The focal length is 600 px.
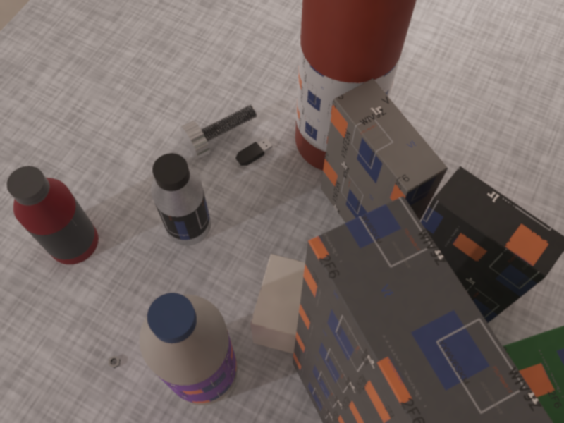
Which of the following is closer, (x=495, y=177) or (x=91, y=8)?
(x=495, y=177)

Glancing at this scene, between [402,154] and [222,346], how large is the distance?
0.652 feet

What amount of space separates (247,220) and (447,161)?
0.738ft

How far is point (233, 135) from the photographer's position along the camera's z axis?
2.158 ft

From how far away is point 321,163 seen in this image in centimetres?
62.8

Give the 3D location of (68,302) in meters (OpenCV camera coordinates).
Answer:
(-0.205, 0.087, 0.577)

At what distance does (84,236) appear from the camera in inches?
22.31

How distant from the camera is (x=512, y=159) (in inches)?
25.50

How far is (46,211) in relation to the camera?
0.504m

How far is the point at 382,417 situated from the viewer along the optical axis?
29.7 centimetres

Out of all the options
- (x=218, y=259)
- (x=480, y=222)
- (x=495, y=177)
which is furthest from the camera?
(x=495, y=177)

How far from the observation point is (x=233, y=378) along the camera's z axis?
0.529 m

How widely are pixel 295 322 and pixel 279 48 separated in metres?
0.355

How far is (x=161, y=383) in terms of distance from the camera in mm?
545

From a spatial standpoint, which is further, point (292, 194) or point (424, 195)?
point (292, 194)

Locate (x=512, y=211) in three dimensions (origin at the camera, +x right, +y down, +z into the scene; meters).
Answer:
(0.165, 0.000, 0.431)

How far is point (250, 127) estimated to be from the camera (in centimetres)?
66.2

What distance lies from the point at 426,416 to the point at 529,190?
1.456 feet

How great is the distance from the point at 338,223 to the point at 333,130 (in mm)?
126

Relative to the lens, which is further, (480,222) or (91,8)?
(91,8)

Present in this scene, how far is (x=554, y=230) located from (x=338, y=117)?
0.187m

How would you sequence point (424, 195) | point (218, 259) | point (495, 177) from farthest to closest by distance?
point (495, 177) → point (218, 259) → point (424, 195)

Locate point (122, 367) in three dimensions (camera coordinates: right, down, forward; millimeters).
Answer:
(-146, 143, 551)
